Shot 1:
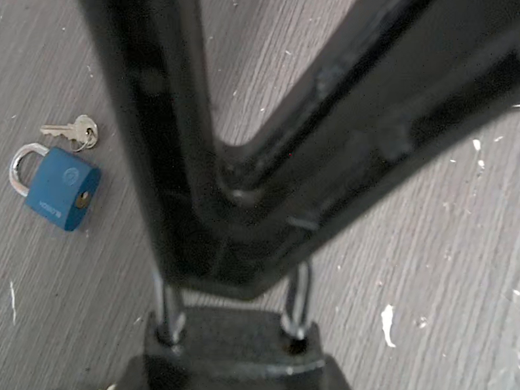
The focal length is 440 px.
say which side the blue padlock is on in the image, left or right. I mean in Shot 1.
Left
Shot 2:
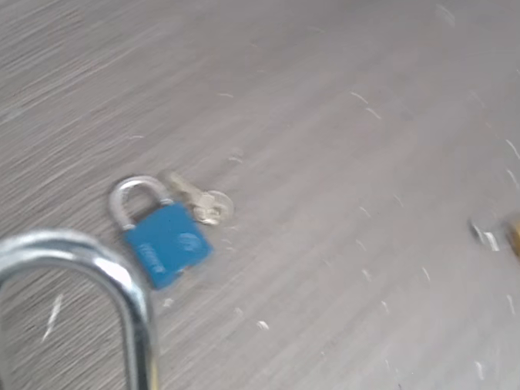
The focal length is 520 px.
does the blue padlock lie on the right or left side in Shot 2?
Left
